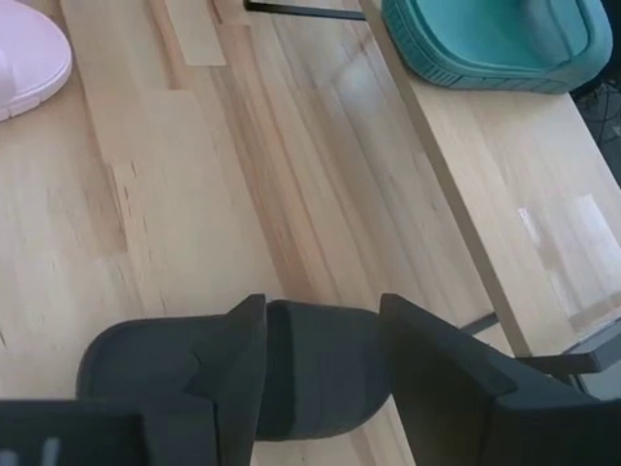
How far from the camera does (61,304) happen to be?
267 mm

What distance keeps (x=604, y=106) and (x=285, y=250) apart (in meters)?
2.618

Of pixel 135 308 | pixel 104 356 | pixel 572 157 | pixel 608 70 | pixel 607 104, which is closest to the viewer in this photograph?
pixel 104 356

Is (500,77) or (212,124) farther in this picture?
(212,124)

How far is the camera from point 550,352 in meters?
0.260

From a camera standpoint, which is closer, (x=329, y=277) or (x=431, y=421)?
(x=431, y=421)

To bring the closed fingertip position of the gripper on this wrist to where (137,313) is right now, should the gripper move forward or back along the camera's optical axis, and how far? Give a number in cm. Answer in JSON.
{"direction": "forward", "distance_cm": 17.8}

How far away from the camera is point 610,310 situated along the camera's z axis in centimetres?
30.4

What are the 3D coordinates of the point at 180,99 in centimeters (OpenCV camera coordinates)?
(-11.5, -11.8, 36.5)

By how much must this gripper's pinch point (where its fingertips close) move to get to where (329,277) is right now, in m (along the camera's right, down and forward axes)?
(0.011, 0.020, 0.262)

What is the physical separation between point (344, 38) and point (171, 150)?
0.271 m

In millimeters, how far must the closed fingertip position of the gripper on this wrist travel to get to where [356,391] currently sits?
202

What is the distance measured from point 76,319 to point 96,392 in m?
0.058

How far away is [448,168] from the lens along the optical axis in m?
0.279

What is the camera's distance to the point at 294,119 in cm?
41.7

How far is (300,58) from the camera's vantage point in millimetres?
451

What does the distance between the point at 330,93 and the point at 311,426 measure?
33.3 centimetres

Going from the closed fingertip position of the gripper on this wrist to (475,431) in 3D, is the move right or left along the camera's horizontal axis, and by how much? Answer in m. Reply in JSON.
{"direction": "right", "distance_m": 0.020}

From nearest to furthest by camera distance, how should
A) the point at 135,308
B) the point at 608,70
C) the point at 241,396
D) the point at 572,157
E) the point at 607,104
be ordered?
the point at 241,396 → the point at 135,308 → the point at 572,157 → the point at 608,70 → the point at 607,104

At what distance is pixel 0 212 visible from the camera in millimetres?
269

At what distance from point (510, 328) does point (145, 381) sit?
0.735 ft

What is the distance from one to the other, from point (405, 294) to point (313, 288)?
98 mm

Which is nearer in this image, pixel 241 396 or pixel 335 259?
pixel 241 396

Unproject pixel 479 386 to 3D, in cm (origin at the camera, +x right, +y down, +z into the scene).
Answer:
(2.5, 2.3, 6.3)

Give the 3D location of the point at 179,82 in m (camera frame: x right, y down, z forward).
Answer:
(-0.118, -0.135, 0.371)

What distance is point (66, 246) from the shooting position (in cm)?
28.0

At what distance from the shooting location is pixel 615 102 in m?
2.308
